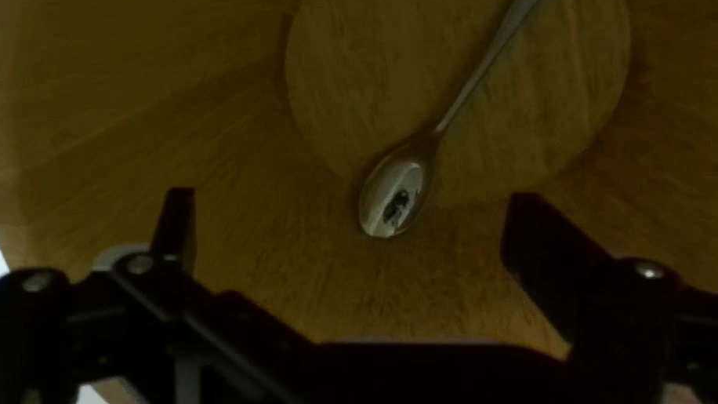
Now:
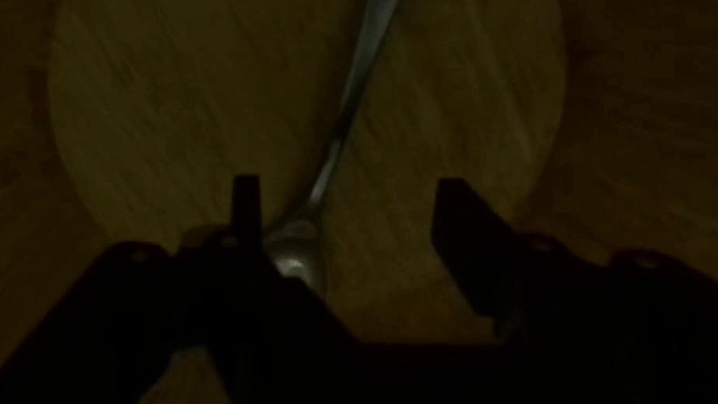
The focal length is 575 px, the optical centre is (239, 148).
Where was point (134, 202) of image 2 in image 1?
[317, 105]
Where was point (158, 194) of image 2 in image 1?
[333, 102]
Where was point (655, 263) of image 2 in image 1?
on the gripper
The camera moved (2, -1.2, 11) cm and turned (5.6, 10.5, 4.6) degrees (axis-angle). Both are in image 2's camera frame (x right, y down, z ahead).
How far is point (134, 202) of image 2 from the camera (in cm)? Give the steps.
In image 1: (317, 105)
Lens distortion: small
Without the rotation = (317, 105) rotated by (-5.6, -10.5, -4.6) degrees = (210, 160)
Disparity in x = 210 - 134 = 76 px
Pixels from centre = 210 - 239 = -29 px
Depth = (focal length × move right - pixels from centre × move ahead) / disparity = (575 × 2 - (-29) × 11) / 76 = (1150 - (-319)) / 76 = 1469 / 76 = 19.3 cm
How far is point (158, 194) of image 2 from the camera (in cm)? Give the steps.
In image 1: (333, 102)
Lens distortion: small
Without the rotation = (333, 102) rotated by (-5.6, -10.5, -4.6) degrees = (225, 156)
Disparity in x = 225 - 158 = 67 px
Pixels from centre = 225 - 239 = -14 px
Depth = (focal length × move right - pixels from centre × move ahead) / disparity = (575 × 2 - (-14) × 11) / 67 = (1150 - (-154)) / 67 = 1304 / 67 = 19.5 cm
